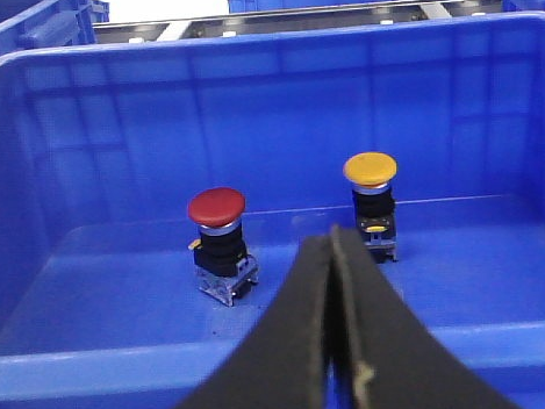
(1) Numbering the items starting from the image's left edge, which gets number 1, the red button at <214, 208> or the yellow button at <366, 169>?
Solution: the red button
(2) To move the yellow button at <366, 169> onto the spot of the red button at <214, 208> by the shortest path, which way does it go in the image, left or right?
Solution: left
